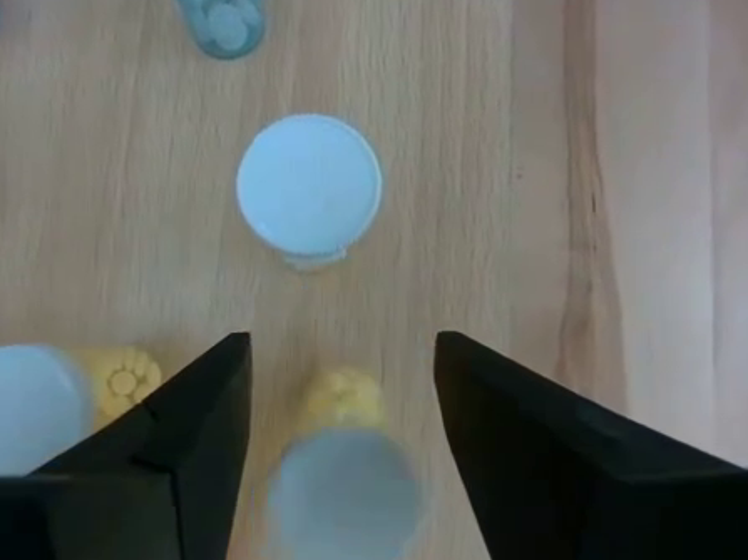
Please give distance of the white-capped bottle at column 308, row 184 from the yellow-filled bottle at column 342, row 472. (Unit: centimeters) It comes to 5.0 cm.
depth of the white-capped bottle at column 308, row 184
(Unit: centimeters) 9.7 cm from the camera.
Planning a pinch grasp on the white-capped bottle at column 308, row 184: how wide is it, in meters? roughly 0.026 m
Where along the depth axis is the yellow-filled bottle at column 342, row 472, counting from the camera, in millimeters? Depth: 92 mm.
